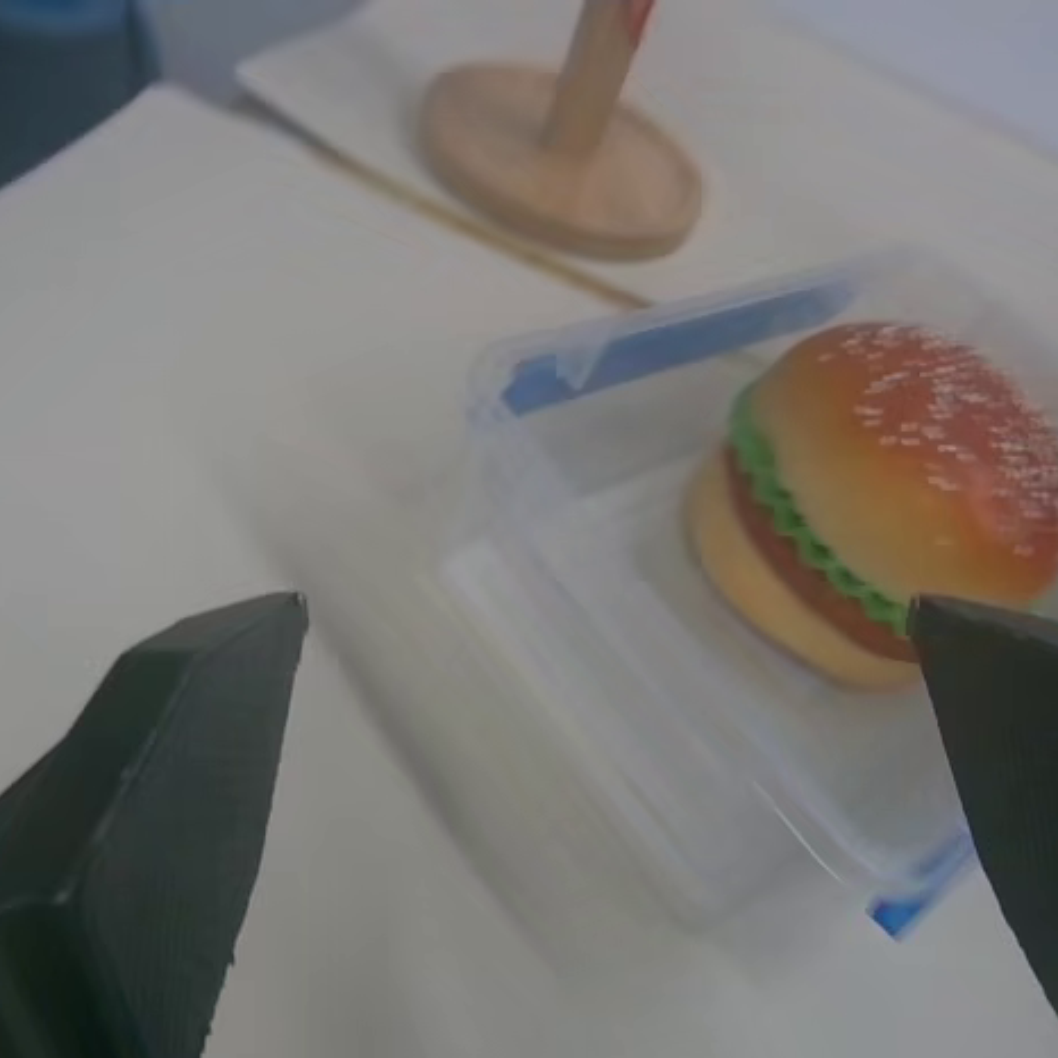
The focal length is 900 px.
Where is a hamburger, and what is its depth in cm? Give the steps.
Pixel: (886, 471)
Edges: (751, 623), (1012, 380)
Size in the image = sqrt((1012 - 751)^2 + (623 - 380)^2) = 357 px
True size: about 10.0 cm
Depth = focal length * true size / size in the image = 900 * 10.0 / 357 = 25.2 cm
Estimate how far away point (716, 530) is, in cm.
26.4
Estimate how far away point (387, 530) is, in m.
0.249
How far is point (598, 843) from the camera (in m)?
0.210
